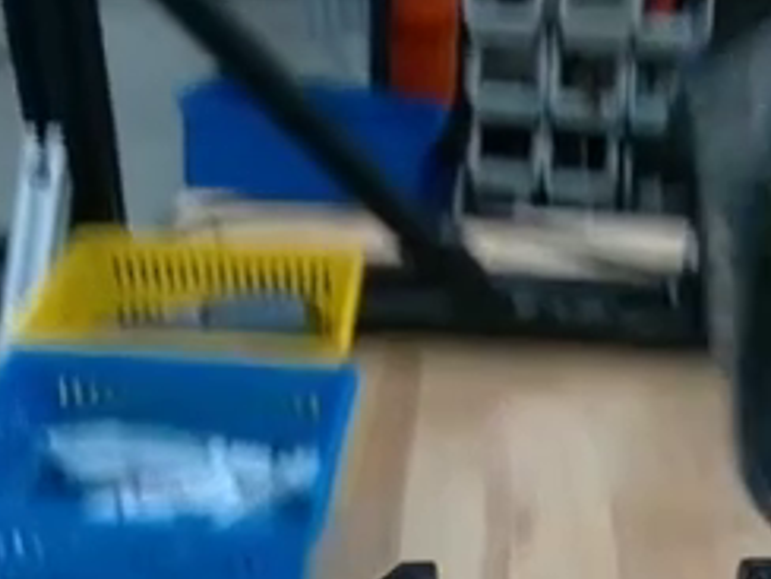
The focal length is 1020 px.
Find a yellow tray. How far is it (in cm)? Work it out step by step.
Pixel: (118, 292)
Opposite edges: (41, 286), (354, 304)
Size in pixels = √((354 − 41)² + (304 − 286)²) = 314 px
Physical size ≈ 15.2 cm
Distance from the camera = focal length × physical size / size in pixels = 1020 × 15.2 / 314 = 49.4 cm
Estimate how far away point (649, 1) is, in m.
2.063
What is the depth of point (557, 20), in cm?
211.2
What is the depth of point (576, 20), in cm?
209.5
